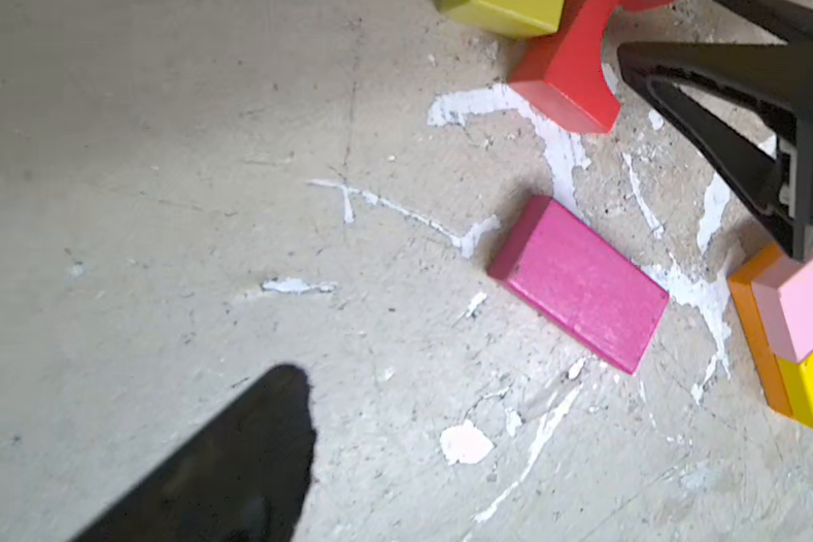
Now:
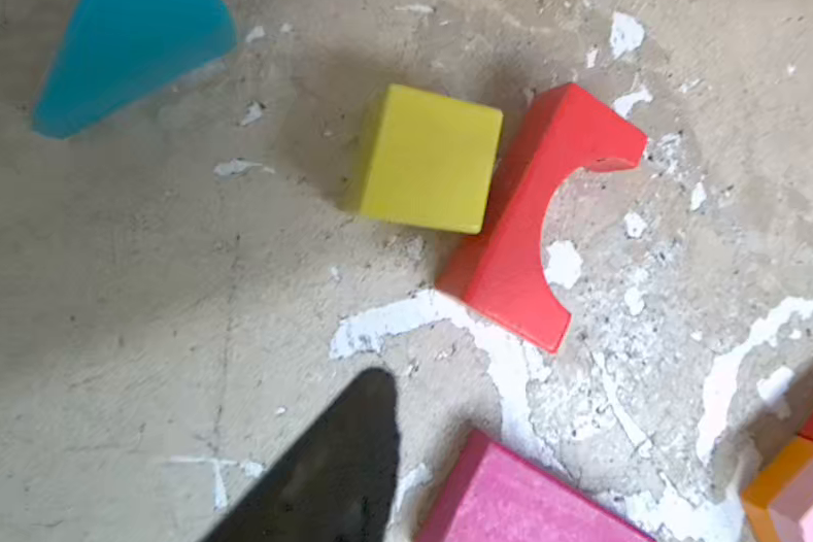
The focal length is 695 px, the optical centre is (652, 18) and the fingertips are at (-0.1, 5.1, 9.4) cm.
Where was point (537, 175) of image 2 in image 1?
out of view
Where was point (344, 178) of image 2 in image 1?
out of view
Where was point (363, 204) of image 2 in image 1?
out of view
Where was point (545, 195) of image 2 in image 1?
[600, 21]
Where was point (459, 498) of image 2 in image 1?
[527, 236]
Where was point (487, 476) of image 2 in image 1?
[549, 223]
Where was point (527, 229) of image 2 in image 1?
[585, 46]
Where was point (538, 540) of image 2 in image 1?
[584, 276]
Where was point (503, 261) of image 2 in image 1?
[563, 70]
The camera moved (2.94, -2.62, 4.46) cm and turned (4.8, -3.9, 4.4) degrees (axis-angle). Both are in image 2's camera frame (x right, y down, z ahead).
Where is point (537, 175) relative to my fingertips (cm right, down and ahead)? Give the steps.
Match in image 1: out of view, so can't triangulate
Depth by eye ≈ 18.4 cm
Right of the camera ≈ -3.1 cm
Down from the camera ≈ 3.9 cm
Offset = (right, down, depth) − fingertips = (-3.1, 3.9, 18.4) − (-0.1, 5.1, 9.4) = (-3.0, -1.2, 9.0) cm
Between the fingers? no
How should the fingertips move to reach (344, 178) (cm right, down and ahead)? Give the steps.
Match in image 1: out of view, so can't triangulate
Depth by eye ≈ 18.8 cm
Right of the camera ≈ -8.3 cm
Down from the camera ≈ 4.1 cm
Offset = (right, down, depth) − fingertips = (-8.3, 4.1, 18.8) − (-0.1, 5.1, 9.4) = (-8.2, -1.0, 9.4) cm
Between the fingers? no
